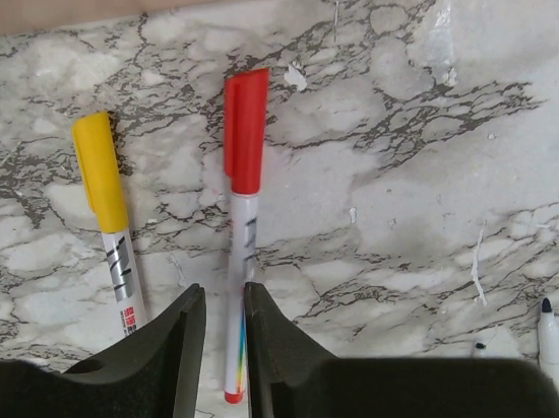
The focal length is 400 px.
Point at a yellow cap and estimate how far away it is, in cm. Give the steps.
Pixel: (91, 130)
Edge pixels: (88, 115), (111, 233)
Size in pixels = sqrt((111 - 88)**2 + (233 - 115)**2) = 120 px
True size ~ 4.1 cm
Depth = focal length * true size / size in pixels = 400 * 4.1 / 120 = 13.7 cm
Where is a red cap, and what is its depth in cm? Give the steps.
Pixel: (245, 89)
Edge pixels: (246, 72), (246, 194)
Size in pixels = 194 - 72 = 122 px
True size ~ 4.1 cm
Depth = focal length * true size / size in pixels = 400 * 4.1 / 122 = 13.4 cm
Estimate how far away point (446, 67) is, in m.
0.139
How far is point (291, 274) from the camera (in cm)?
16.8
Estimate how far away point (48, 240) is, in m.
0.155
